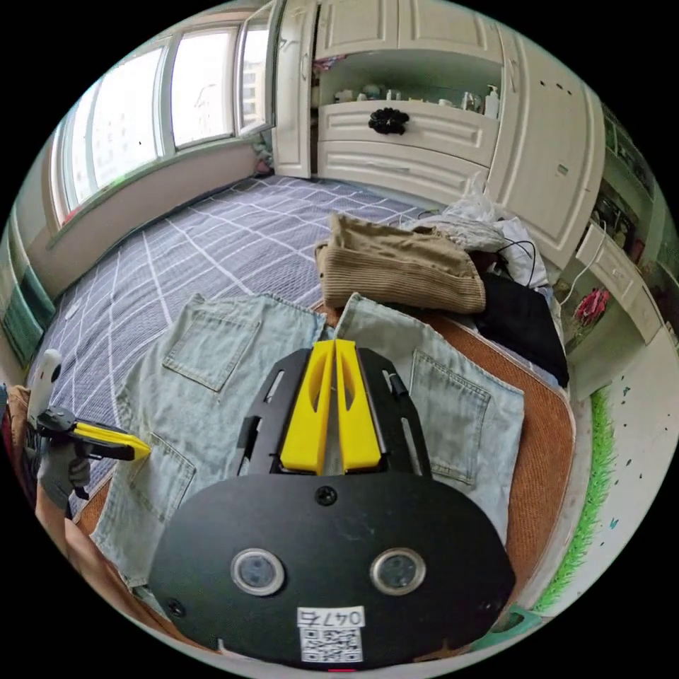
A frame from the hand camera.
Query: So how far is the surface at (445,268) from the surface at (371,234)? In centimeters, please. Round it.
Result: 15 centimeters
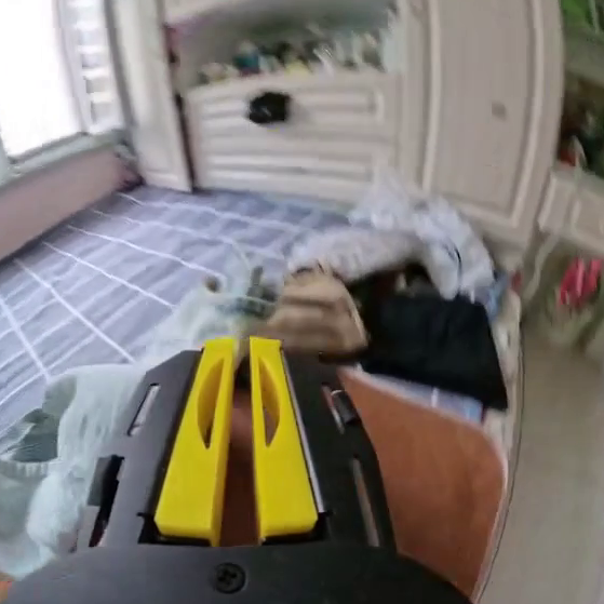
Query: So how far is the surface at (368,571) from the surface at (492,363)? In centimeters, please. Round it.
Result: 60 centimeters
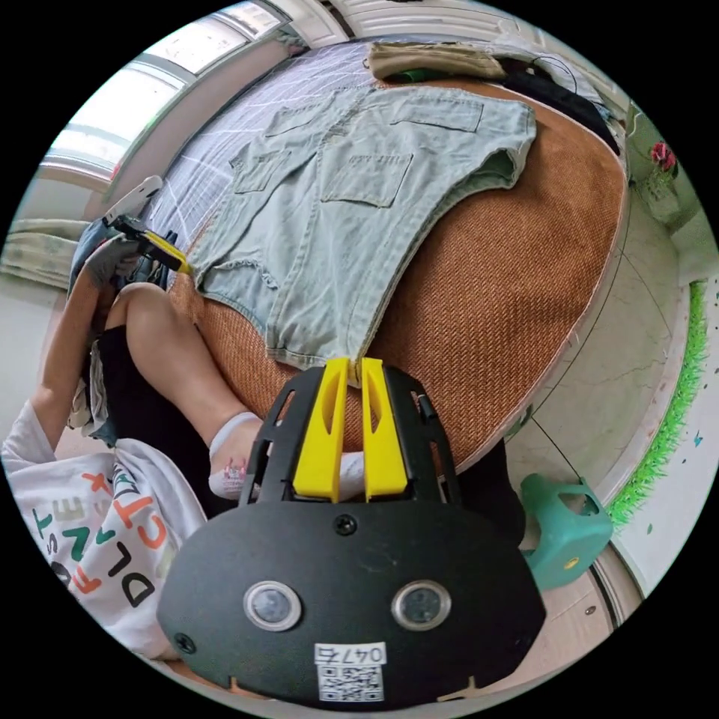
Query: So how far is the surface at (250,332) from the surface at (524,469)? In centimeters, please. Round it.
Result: 79 centimeters
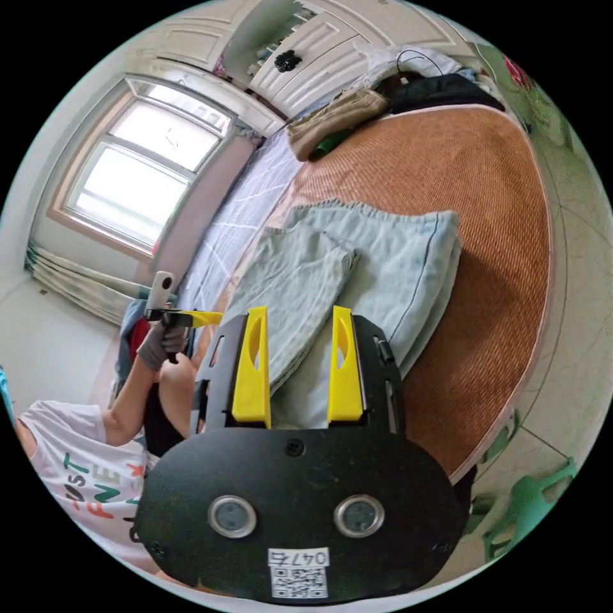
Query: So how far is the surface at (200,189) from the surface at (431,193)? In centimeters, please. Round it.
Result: 181 centimeters
